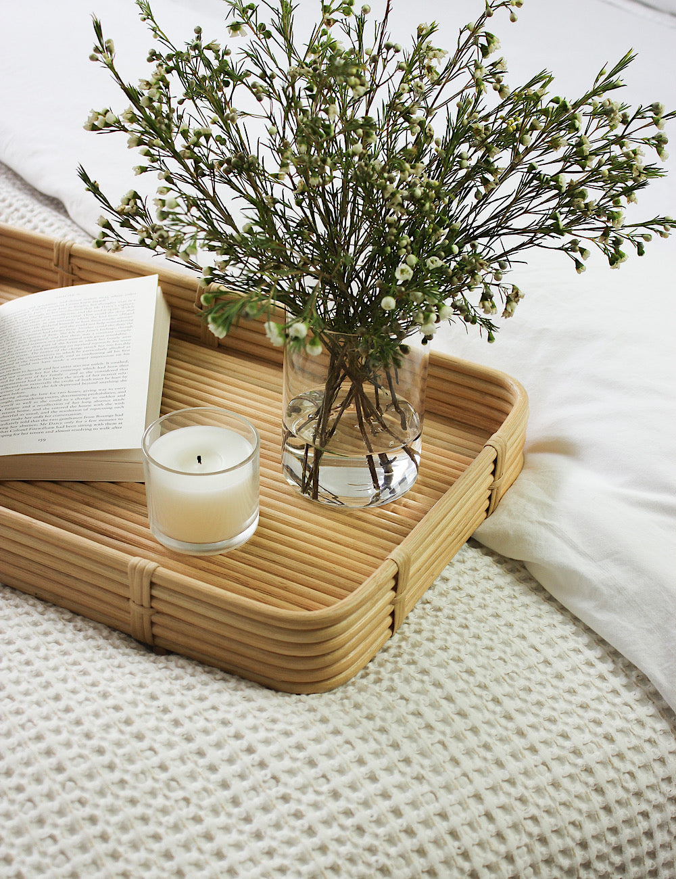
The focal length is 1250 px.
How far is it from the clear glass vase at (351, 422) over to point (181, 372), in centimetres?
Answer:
24.4 cm
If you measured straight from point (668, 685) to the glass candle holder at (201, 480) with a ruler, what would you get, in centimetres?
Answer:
35.4 cm
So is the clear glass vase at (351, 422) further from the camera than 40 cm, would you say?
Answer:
yes
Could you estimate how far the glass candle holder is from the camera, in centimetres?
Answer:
86.9 cm
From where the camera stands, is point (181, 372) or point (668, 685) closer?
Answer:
point (668, 685)
